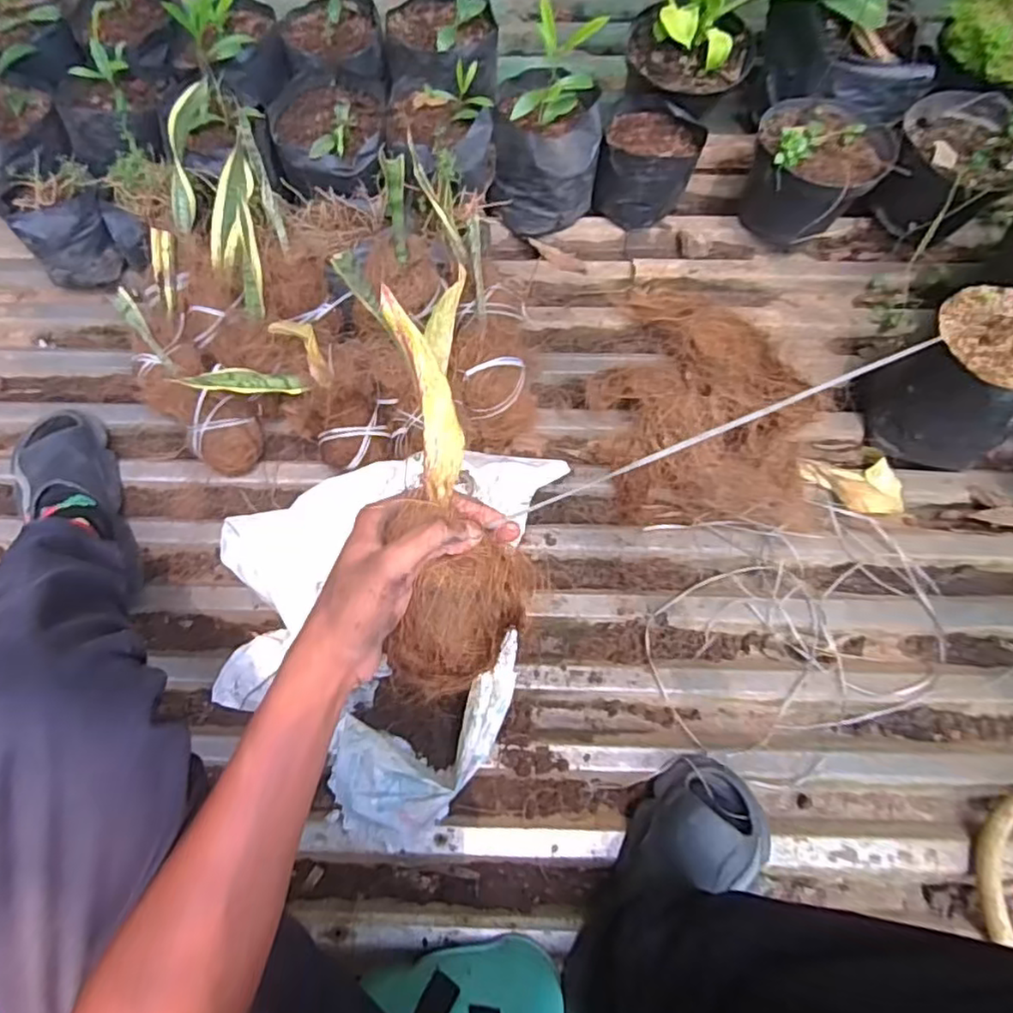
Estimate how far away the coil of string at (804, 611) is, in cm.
74.6
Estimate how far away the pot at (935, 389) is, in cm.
76.6
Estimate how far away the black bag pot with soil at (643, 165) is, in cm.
92.4
